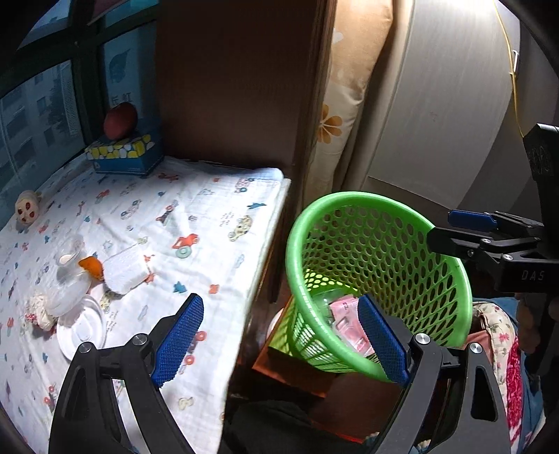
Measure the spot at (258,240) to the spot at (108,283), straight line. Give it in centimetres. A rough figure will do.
21

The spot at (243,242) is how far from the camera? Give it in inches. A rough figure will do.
11

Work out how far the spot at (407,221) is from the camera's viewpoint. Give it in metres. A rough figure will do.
0.31

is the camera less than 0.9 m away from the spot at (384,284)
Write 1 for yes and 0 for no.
1

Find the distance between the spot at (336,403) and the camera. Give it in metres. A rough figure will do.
0.58

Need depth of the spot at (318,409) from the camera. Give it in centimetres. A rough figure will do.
56

